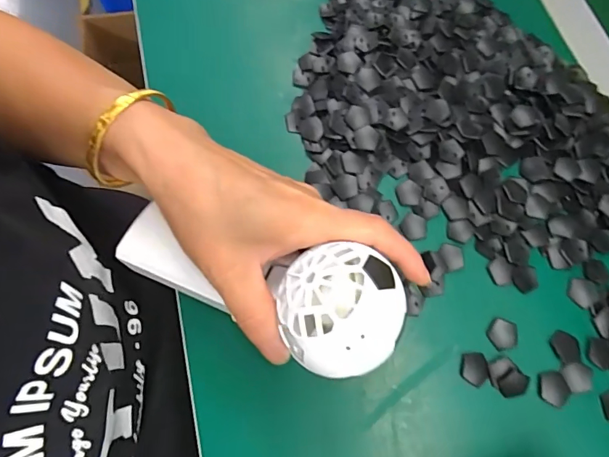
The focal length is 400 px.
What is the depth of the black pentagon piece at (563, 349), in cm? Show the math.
Opposite edges: (563, 331), (563, 364)
True size ≈ 2.2 cm
Size in the image = 364 − 331 = 33 px
Depth = focal length × true size / size in the image = 400 × 2.2 / 33 = 26.7 cm
